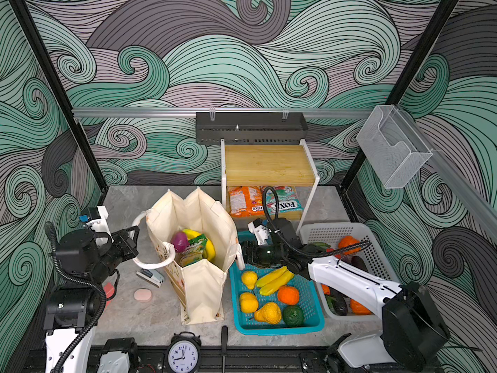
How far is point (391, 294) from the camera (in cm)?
45.6
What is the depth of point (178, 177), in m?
1.230
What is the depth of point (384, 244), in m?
1.005
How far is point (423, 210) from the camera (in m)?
0.824
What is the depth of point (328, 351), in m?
0.679
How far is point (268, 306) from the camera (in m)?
0.809
